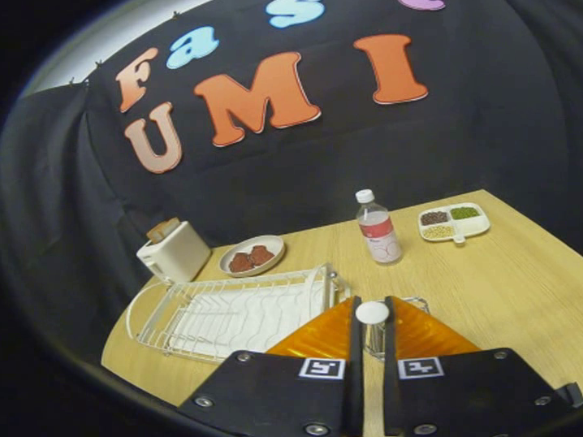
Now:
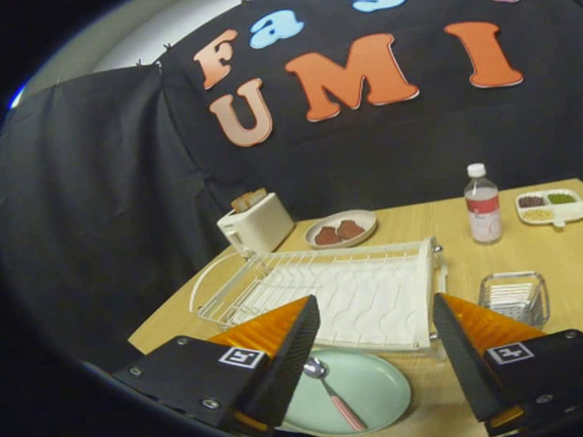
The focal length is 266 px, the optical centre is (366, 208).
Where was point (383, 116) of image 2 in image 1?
[286, 139]
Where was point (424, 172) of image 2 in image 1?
[328, 192]
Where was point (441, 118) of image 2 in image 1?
[343, 139]
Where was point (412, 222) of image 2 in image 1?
[320, 245]
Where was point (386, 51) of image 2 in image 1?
[291, 71]
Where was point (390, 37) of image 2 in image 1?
[297, 56]
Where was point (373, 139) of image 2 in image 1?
[278, 162]
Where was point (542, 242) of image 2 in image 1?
[443, 259]
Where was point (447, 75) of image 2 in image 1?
[351, 93]
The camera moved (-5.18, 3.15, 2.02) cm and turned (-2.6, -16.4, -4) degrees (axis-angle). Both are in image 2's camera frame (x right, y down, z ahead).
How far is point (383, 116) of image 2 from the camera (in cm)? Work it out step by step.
In image 1: (286, 139)
Lens distortion: too large to triangulate
Estimated depth ≈ 73.2 cm
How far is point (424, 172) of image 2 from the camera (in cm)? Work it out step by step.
In image 1: (328, 192)
Lens distortion: too large to triangulate
Estimated depth ≈ 77.9 cm
